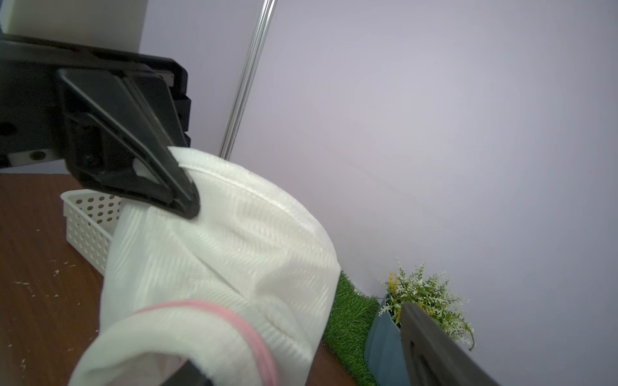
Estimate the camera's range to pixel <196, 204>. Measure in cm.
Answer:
Around 12.2 cm.
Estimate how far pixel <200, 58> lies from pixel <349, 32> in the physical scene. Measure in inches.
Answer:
About 18.1 in.
